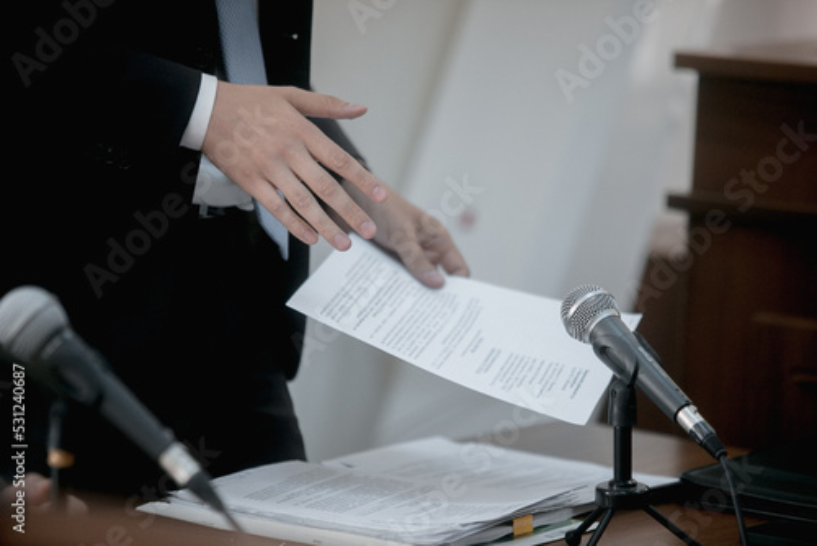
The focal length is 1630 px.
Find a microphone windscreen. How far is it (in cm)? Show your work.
Location: (587, 309)
Opposite edges: (566, 329), (607, 291)
Apparent span = √((607 − 566)² + (329 − 291)²) = 56 px
Real span ≈ 4.6 cm
Distance = focal length × real span ÷ apparent span = 1630 × 4.6 ÷ 56 = 133.9 cm
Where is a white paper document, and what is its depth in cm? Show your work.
Location: (458, 332)
Opposite edges: (311, 277), (605, 384)
Apparent span = √((605 − 311)² + (384 − 277)²) = 313 px
Real span ≈ 29.2 cm
Distance = focal length × real span ÷ apparent span = 1630 × 29.2 ÷ 313 = 152.1 cm
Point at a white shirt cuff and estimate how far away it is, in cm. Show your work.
Location: (200, 113)
Opposite edges: (191, 149), (211, 76)
Apparent span = √((211 − 191)² + (149 − 76)²) = 76 px
Real span ≈ 6.7 cm
Distance = focal length × real span ÷ apparent span = 1630 × 6.7 ÷ 76 = 143.7 cm
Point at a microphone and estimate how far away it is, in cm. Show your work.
Location: (633, 360)
Opposite edges: (571, 293), (721, 455)
Apparent span = √((721 − 571)² + (455 − 293)²) = 221 px
Real span ≈ 18.1 cm
Distance = focal length × real span ÷ apparent span = 1630 × 18.1 ÷ 221 = 133.5 cm
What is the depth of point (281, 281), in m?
1.71
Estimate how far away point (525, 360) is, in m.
1.50
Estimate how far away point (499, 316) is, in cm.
156.4
